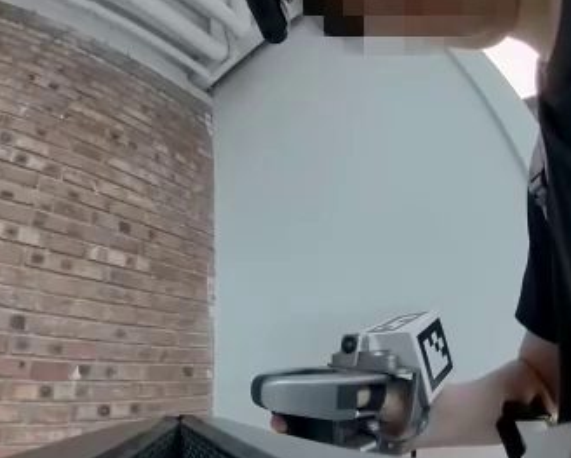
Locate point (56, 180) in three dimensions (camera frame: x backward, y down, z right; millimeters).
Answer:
(-589, -186, -639)

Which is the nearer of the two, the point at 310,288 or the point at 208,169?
the point at 310,288

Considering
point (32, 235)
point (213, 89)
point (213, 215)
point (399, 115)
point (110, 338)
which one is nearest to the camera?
point (32, 235)

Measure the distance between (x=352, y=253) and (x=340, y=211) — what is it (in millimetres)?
148

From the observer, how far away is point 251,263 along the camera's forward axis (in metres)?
1.006

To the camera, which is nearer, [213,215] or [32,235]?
[32,235]

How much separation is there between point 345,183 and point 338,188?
0.094 feet

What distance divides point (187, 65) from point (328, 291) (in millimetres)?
1186

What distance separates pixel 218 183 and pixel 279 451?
124.3 cm

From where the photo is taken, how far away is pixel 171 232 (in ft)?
3.009

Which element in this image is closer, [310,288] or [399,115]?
[310,288]

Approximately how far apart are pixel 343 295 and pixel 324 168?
0.457m

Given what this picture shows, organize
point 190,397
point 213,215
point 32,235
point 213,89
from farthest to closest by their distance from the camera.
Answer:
point 213,89, point 213,215, point 190,397, point 32,235

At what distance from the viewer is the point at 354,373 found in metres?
0.212

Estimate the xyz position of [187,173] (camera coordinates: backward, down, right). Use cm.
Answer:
(-110.6, -25.5, -40.6)

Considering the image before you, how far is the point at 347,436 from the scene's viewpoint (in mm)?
209

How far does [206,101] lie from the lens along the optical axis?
4.773 feet

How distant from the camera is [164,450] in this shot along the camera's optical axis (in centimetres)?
6.8

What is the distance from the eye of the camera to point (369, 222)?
0.881m

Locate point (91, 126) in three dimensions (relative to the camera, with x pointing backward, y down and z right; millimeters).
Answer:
(-759, -407, -632)

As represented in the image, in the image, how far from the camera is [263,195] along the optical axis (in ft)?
3.603

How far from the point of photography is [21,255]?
0.438 m

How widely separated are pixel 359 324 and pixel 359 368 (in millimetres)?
578
